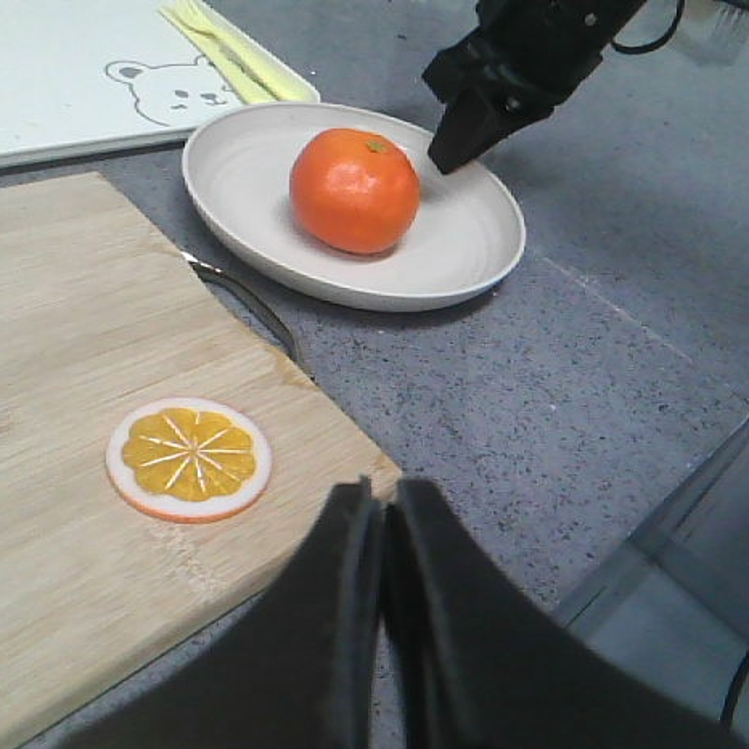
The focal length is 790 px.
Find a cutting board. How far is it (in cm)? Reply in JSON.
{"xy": [32, 309], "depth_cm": 32.8}
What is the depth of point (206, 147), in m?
0.458
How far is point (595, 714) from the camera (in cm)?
6.2
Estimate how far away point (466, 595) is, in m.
0.085
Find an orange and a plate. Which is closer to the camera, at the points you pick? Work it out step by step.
Orange: pixel (354, 185), depth ≈ 40.3 cm
Plate: pixel (462, 248), depth ≈ 46.9 cm
Depths: 40.3 < 46.9
Closer to the camera: orange
